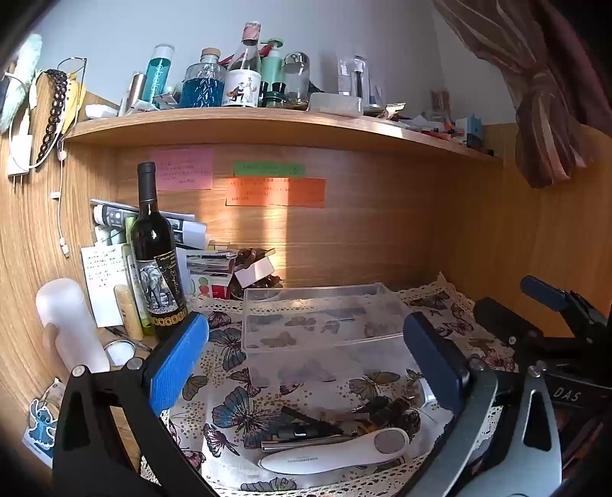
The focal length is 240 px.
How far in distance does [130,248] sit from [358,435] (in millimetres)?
405

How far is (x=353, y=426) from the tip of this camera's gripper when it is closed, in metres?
0.190

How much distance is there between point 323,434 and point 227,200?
432mm

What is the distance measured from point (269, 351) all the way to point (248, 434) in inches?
4.12

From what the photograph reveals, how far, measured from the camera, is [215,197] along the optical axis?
445mm

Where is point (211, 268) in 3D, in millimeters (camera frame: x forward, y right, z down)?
(372, -159, 36)

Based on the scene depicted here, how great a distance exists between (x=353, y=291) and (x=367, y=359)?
0.139 m

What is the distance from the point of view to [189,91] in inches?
9.00

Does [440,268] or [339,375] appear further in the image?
[440,268]

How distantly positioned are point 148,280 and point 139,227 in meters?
0.074

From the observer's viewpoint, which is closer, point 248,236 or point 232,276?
point 232,276

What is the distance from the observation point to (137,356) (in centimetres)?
27.6

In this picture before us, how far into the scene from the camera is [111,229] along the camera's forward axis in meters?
0.302

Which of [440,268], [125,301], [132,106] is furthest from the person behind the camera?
[440,268]

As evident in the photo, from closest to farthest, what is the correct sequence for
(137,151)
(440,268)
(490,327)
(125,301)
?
(490,327), (125,301), (137,151), (440,268)

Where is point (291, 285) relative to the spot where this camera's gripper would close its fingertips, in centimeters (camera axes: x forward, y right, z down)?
(40.4, -3.3, 5.3)

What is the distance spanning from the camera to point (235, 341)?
0.340 meters

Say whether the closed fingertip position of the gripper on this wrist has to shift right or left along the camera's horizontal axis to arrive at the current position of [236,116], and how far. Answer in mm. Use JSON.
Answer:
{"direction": "left", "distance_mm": 78}

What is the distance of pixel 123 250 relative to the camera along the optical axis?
29.8cm

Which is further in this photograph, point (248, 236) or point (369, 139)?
point (248, 236)

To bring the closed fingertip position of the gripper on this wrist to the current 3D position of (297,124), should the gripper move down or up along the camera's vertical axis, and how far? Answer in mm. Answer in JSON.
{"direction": "up", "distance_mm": 185}

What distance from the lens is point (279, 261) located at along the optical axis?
1.685 feet

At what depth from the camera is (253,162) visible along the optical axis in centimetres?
44.0

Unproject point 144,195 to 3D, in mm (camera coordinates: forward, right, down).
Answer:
(259, -221, -71)

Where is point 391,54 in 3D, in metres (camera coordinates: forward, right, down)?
(0.432, 0.226, -0.513)

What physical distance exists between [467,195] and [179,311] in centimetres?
61.3

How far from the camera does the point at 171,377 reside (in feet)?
0.218
